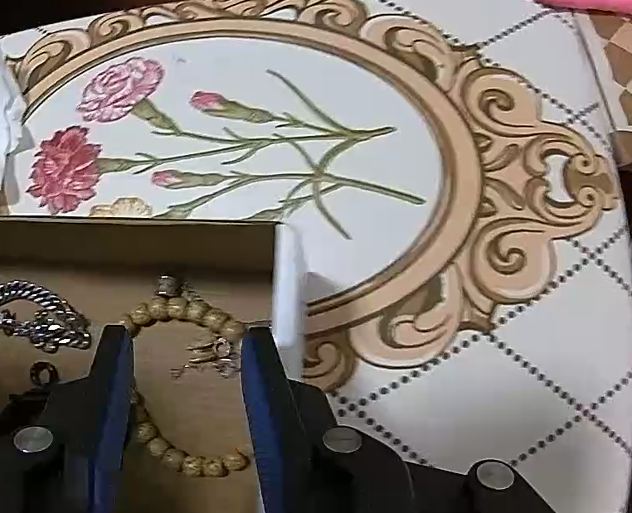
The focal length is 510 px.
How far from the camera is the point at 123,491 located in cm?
19.8

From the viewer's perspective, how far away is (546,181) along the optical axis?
0.220m

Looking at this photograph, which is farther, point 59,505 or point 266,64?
point 266,64

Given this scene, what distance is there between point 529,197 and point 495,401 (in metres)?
0.089

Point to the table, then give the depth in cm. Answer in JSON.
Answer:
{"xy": [480, 395], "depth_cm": 20.3}

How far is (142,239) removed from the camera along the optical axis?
177 mm

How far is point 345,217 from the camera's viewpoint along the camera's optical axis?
0.731 ft

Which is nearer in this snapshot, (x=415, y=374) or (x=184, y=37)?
(x=415, y=374)

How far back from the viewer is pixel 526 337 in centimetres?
20.7

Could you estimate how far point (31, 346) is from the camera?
213mm

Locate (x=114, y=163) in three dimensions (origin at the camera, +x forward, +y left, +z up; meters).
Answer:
(0.234, 0.098, 0.046)

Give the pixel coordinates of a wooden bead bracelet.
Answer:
[182,437]

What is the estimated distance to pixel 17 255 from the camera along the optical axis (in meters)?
0.214

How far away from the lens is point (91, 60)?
0.249 metres

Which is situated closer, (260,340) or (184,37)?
(260,340)

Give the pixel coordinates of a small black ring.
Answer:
(46, 372)

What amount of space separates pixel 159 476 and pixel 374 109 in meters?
0.191

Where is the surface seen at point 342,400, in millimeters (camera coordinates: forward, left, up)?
(206, -13, -59)

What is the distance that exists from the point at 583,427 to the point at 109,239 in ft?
0.707

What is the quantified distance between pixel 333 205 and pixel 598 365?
5.66 inches
